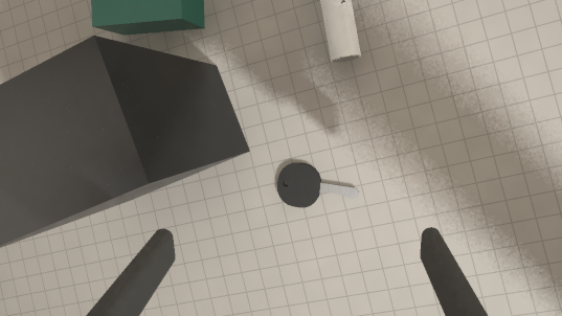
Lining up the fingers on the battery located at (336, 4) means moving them 2 centimetres right and 10 centimetres up.
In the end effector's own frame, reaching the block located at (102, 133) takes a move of 8 centimetres left, 5 centimetres up and 1 centimetre forward.
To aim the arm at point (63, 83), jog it 9 centimetres left and 6 centimetres up.
